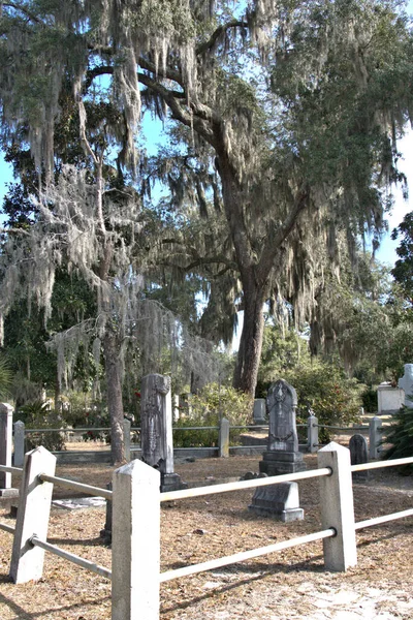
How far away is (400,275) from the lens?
2889 cm

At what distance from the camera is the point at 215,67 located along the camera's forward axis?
68.5ft

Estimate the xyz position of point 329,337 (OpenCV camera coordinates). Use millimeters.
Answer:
(5400, 1197, 27281)

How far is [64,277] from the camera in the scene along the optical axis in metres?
18.7

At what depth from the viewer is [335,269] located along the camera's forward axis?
23.4 metres

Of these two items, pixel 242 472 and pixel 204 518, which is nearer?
pixel 204 518

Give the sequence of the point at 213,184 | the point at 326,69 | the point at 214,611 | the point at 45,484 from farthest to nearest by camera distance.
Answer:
the point at 213,184 > the point at 326,69 > the point at 45,484 > the point at 214,611

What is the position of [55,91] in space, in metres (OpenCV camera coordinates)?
(-4.01, -5.79, 16.52)

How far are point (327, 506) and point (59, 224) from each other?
1107 centimetres

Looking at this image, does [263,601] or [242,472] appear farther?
[242,472]

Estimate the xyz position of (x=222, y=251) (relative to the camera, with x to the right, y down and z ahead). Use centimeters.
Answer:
(64, -235, 2506)

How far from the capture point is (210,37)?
20719 millimetres

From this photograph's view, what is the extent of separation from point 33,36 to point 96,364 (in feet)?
31.6

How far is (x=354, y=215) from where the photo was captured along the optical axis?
719 inches

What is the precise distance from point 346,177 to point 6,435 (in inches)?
469

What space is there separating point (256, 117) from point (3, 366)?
11435 millimetres

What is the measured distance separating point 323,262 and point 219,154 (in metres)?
5.80

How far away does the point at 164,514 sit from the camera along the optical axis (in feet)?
28.9

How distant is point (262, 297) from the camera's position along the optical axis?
21531mm

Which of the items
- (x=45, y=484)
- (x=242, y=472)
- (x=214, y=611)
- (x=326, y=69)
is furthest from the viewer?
(x=326, y=69)

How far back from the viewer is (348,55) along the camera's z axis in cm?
1944

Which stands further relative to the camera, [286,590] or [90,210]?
[90,210]

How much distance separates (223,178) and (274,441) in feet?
40.7
